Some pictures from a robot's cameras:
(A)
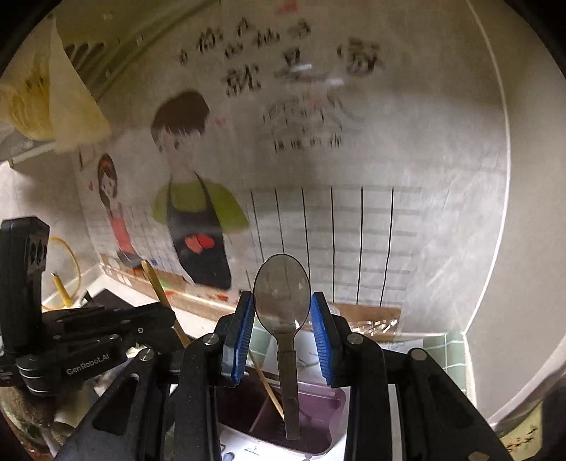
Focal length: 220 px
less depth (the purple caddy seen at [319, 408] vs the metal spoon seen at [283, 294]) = the metal spoon
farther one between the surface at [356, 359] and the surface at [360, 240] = the surface at [360, 240]
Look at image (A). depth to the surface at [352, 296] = 33.7 centimetres
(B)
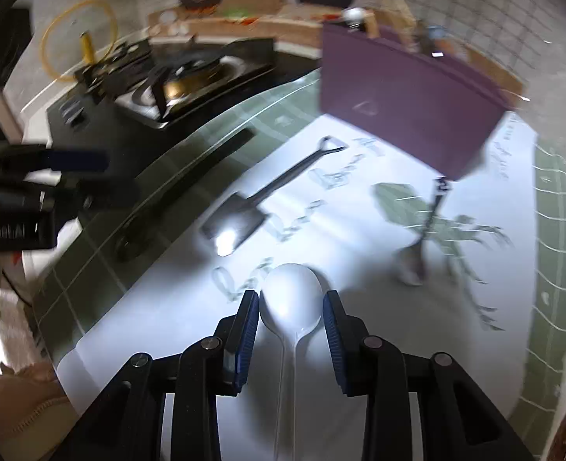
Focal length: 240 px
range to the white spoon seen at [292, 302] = 11.5 centimetres
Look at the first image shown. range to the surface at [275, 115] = 26.2 centimetres
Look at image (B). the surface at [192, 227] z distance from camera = 16.8 centimetres
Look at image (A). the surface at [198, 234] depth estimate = 41.4 centimetres
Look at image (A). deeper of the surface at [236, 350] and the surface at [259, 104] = the surface at [259, 104]
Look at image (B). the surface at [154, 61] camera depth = 39.1 centimetres
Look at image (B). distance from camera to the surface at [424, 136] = 18.5 centimetres
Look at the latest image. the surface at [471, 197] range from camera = 18.9 centimetres
